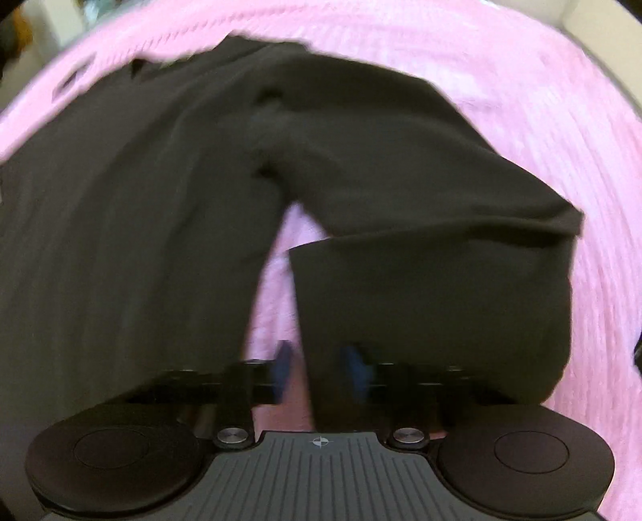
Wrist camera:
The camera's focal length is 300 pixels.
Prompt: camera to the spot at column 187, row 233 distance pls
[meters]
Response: 0.174 meters, roughly.

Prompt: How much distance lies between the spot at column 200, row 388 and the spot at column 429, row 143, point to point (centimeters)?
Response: Roughly 19.2 centimeters.

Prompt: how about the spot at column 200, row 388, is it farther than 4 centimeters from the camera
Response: yep

